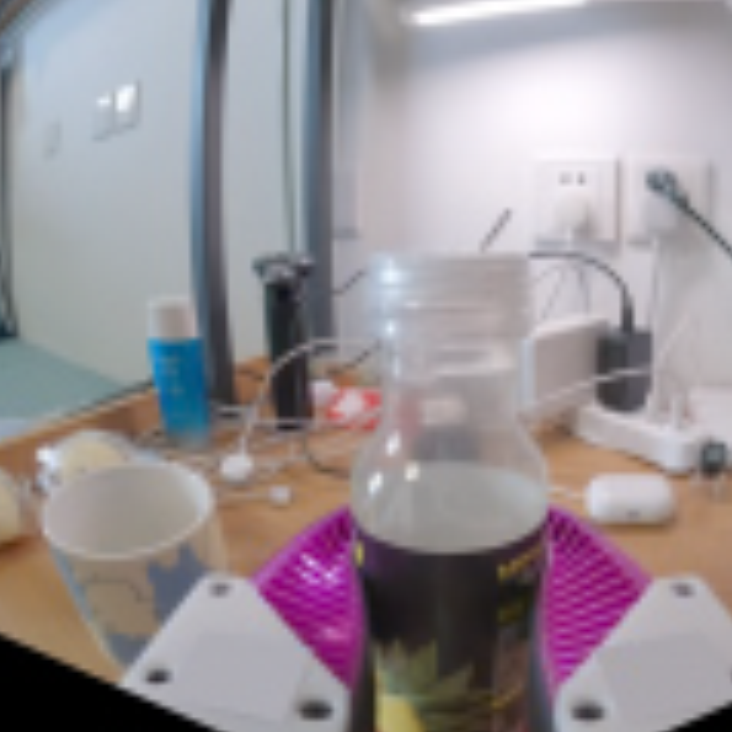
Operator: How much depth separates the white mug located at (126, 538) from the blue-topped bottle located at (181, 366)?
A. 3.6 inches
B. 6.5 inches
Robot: B.
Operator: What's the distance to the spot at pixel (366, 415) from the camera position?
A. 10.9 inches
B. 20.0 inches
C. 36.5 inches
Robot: B.
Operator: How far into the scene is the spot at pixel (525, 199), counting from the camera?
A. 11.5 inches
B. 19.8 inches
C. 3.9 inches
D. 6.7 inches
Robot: B.
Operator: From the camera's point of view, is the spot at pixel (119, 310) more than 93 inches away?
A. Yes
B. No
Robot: B.
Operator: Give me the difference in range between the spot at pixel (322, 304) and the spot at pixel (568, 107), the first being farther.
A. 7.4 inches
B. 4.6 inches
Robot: A.
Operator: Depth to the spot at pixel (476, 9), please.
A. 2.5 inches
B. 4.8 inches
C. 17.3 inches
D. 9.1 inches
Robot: C.
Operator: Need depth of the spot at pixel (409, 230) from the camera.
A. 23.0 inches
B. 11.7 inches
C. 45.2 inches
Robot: A.
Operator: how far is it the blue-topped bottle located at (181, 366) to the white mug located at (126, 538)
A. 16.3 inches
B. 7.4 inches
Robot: B.
